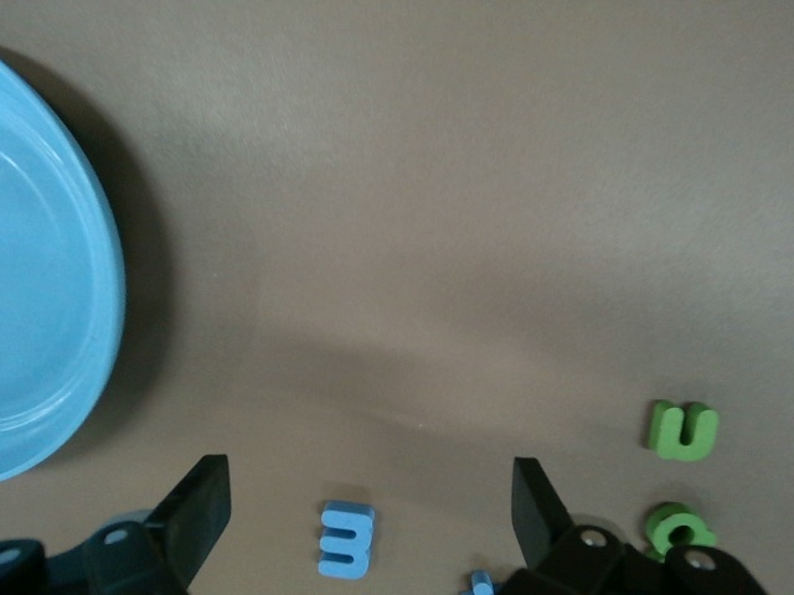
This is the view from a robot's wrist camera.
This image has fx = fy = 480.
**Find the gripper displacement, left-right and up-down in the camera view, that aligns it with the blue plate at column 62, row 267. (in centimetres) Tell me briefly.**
The move is 13.5 centimetres left and 7.4 centimetres up.

